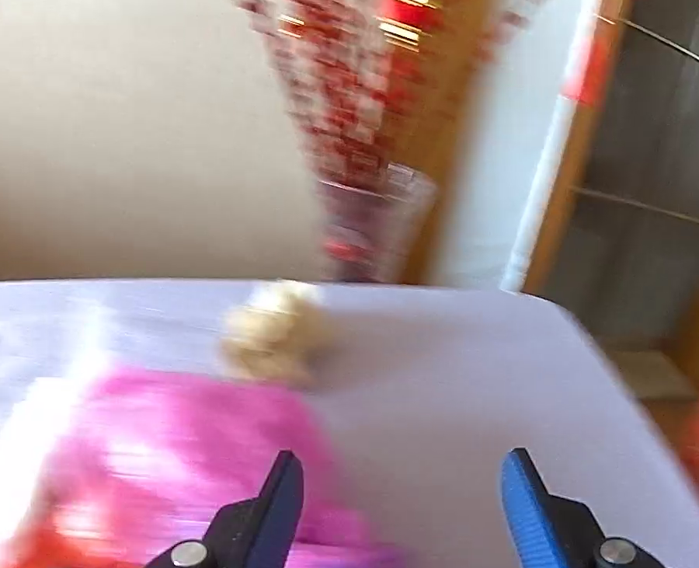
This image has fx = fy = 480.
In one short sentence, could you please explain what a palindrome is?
A palindrome is a word or phrase that reads the same forwards and backwards.
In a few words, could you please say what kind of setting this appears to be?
Indoors, in a room
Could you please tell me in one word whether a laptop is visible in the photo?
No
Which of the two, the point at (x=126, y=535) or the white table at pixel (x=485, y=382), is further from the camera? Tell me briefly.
It's the white table at pixel (x=485, y=382).
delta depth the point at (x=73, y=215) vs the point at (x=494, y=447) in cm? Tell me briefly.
The point at (x=73, y=215) is 58.4 centimetres farther back.
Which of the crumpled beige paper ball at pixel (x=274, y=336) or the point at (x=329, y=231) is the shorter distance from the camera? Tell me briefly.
the crumpled beige paper ball at pixel (x=274, y=336)
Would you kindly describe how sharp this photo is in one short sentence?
The scene is noticeably blurred, as if the camera was moving.
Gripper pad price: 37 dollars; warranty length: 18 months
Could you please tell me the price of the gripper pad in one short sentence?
The gripper pad costs 37 dollars.
